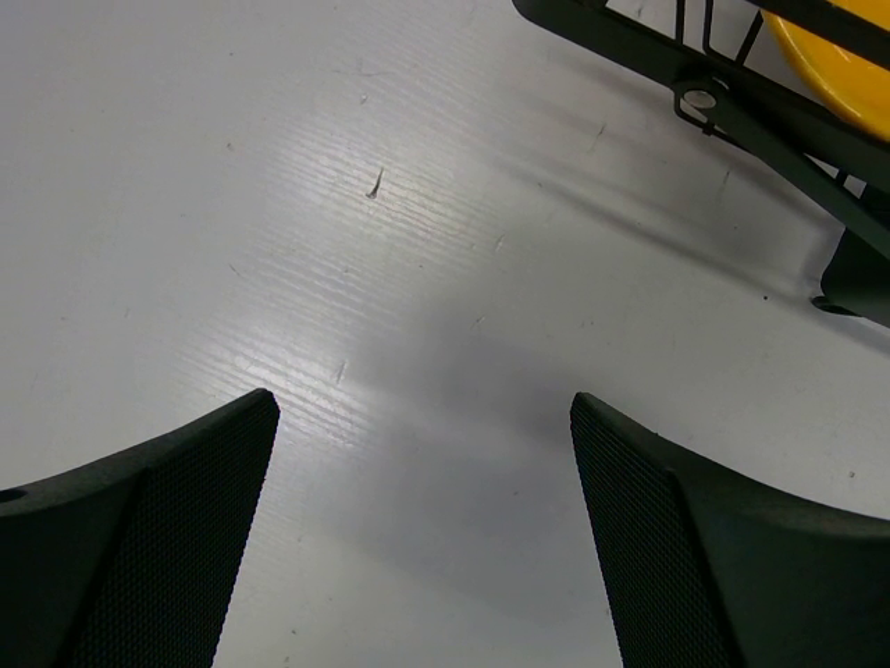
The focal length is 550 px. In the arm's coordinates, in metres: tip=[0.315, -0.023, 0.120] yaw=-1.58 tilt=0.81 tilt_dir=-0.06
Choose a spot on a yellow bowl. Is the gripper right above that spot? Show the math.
Yellow bowl: pixel (851, 84)
Where the gripper would land: (420, 357)
Error right in the image ≈ 0.102 m
Error up in the image ≈ 0.081 m
Image right, in the arm's axes = (cos(yaw), sin(yaw)) = (cos(-1.58), sin(-1.58)) = (-0.009, -1.000)
Image up, in the arm's axes = (-sin(yaw), cos(yaw)) = (1.000, -0.009)
Move = error right × image right + error up × image up = 0.102 × (-0.009, -1.000) + 0.081 × (1.000, -0.009) = (0.080, -0.103) m
Target = tip + move = (0.315, -0.023) + (0.080, -0.103) = (0.395, -0.126) m
Distance to move = √(0.080² + (-0.103)²) = 0.130 m
Lined up (within 0.02 m)? 0.130 ≥ 0.02, so no
